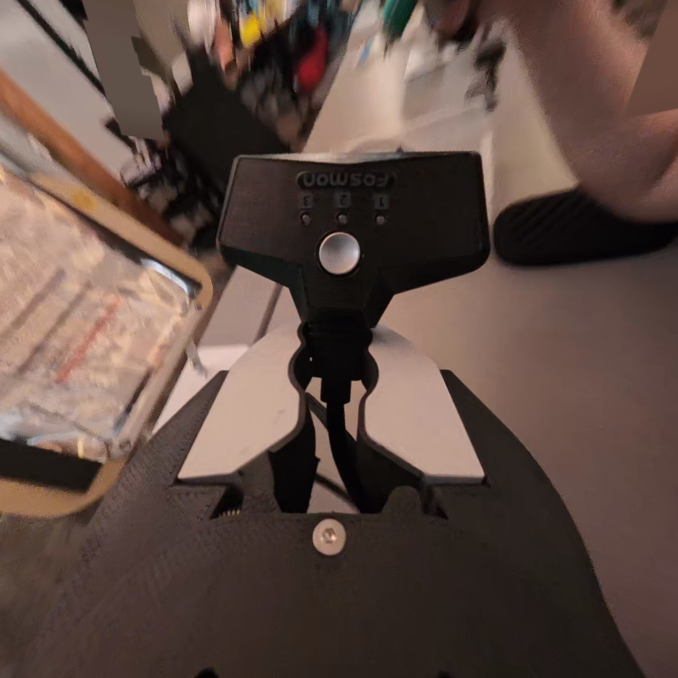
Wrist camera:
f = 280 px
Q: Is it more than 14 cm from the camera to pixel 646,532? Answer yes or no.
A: Yes
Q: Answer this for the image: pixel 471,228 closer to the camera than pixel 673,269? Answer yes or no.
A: Yes
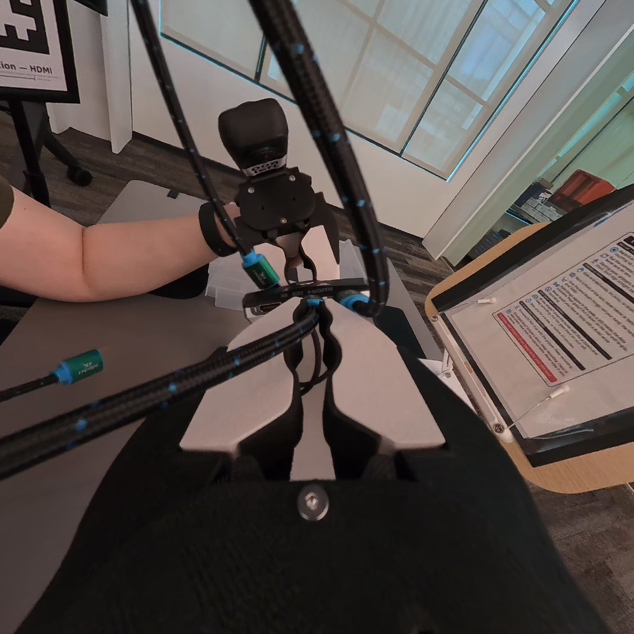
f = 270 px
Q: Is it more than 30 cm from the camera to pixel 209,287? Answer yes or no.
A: Yes
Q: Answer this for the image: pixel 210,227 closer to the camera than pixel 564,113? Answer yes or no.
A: Yes
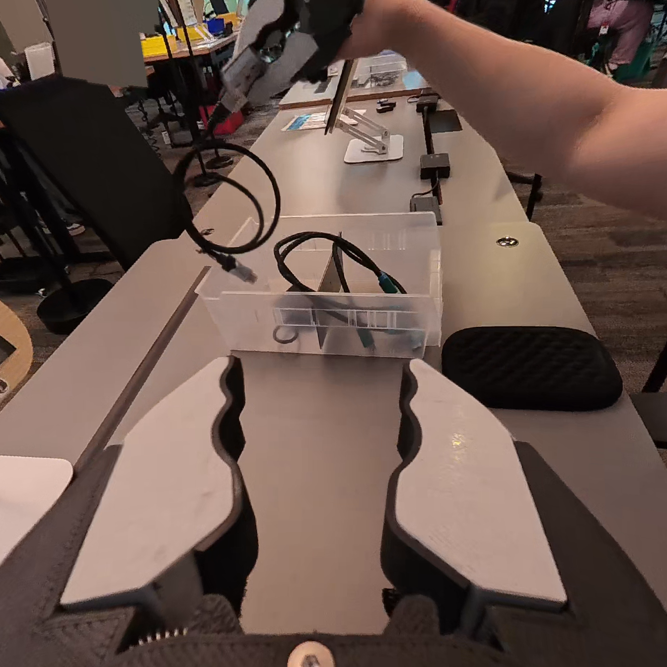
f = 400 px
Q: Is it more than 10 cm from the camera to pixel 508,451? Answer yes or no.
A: No
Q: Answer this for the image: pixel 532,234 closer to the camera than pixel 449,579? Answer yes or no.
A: No
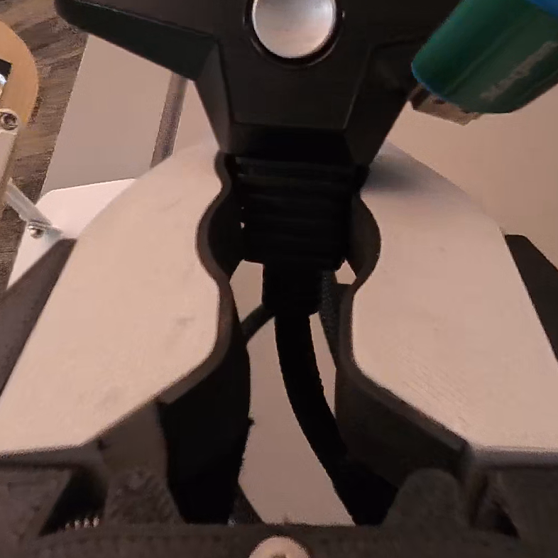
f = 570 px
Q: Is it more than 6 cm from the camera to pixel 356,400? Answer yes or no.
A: Yes
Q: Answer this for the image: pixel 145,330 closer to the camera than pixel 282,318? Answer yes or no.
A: Yes
